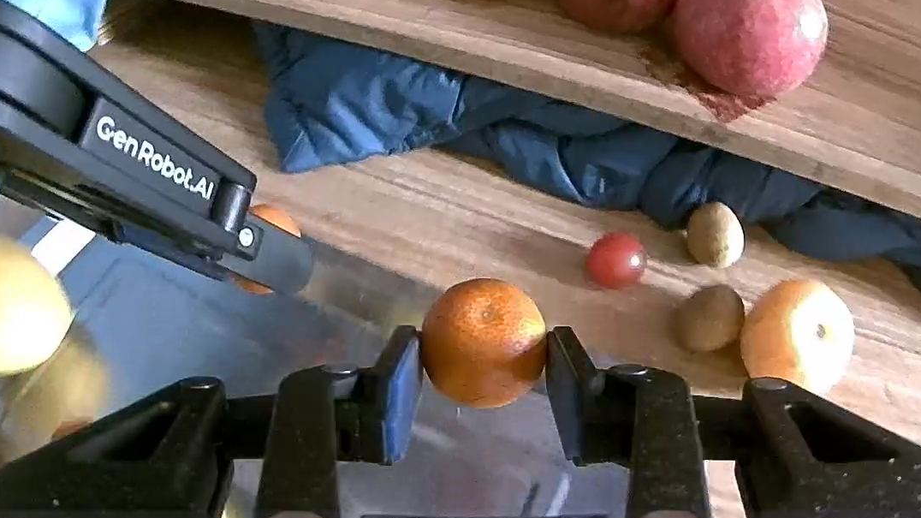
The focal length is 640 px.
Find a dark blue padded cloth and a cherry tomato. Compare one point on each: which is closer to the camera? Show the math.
Dark blue padded cloth: pixel (341, 104), depth ≈ 30.4 cm
Cherry tomato: pixel (616, 262), depth ≈ 26.3 cm
Comparison: 26.3 < 30.4
Closer: cherry tomato
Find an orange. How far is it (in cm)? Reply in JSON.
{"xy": [798, 331], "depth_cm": 21.5}
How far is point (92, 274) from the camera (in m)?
0.250
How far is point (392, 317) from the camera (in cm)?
24.3
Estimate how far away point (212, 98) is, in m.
0.346
